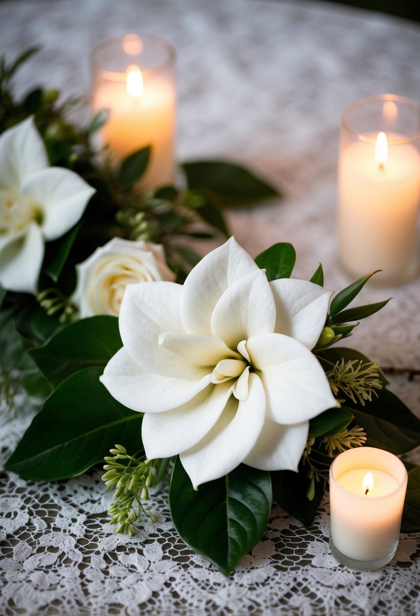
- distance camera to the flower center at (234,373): 44.8cm
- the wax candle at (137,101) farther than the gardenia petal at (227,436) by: 24.7cm
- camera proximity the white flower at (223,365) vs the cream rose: the white flower
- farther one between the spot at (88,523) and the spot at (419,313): the spot at (419,313)
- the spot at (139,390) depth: 44.8cm
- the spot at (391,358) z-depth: 56.7cm
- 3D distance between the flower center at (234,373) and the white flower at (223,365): 0.9cm
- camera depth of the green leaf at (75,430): 47.8cm
